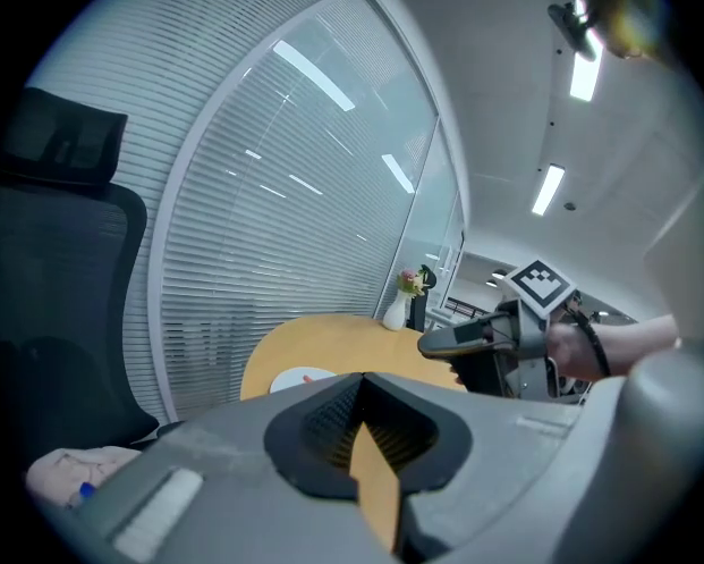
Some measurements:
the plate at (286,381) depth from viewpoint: 27cm
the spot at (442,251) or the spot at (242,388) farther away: the spot at (442,251)
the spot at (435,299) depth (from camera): 243cm
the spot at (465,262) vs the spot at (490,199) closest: the spot at (490,199)
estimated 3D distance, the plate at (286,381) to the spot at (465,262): 466cm
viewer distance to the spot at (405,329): 87cm
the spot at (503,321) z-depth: 14cm
